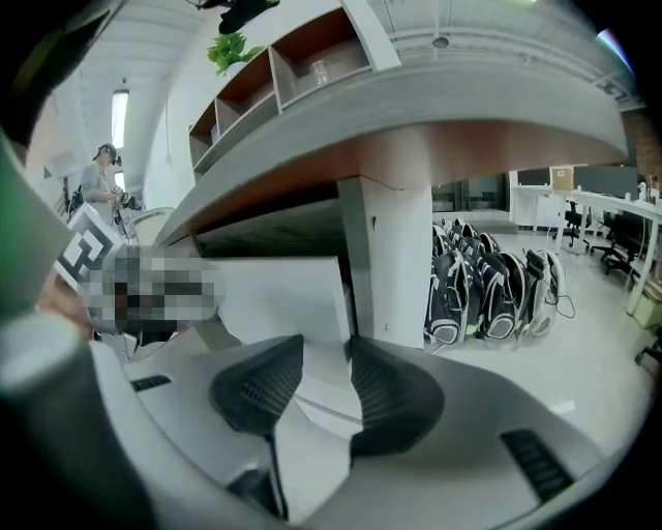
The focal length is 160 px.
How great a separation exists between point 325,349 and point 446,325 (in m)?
0.703

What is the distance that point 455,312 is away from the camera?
0.531 metres

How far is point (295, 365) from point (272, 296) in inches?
2.05

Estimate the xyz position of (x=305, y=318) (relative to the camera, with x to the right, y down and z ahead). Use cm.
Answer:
(-1.7, 3.9, 10.3)

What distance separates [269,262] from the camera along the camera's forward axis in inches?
4.02

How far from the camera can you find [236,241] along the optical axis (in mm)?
137

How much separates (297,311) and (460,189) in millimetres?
3331

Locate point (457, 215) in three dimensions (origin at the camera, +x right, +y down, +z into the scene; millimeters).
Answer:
(2199, -796, 2196)

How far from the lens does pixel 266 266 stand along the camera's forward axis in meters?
0.104

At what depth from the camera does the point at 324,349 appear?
0.349ft

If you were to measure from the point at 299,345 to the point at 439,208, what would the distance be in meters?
3.197

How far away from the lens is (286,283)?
0.332 feet

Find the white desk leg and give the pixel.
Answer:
(398, 259)

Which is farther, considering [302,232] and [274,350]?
[302,232]

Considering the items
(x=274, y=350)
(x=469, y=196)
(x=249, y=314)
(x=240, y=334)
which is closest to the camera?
(x=274, y=350)

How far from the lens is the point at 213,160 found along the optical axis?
0.552m

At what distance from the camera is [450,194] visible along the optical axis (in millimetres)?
2228

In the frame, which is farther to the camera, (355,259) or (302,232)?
(302,232)
